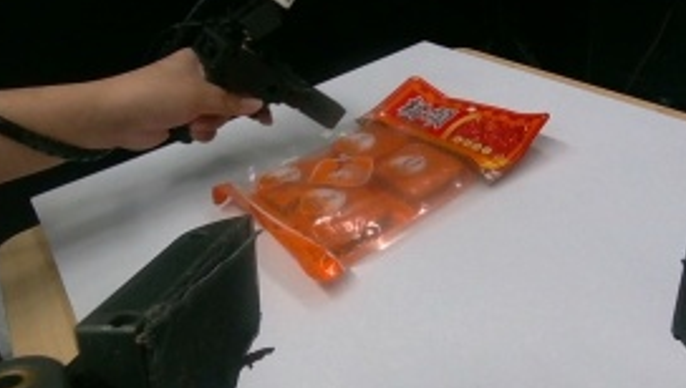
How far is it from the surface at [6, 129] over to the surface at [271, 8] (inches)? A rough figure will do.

Roughly 8 inches in a straight line.

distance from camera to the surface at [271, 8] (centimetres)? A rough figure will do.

Around 45 centimetres.

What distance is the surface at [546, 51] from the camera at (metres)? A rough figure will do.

The camera is 1.61 metres from the surface at [546, 51].

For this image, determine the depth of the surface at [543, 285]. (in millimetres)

The depth is 337 millimetres.

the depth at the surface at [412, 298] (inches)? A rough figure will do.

It's roughly 14 inches from the lens.

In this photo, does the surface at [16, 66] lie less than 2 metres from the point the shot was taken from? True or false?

True

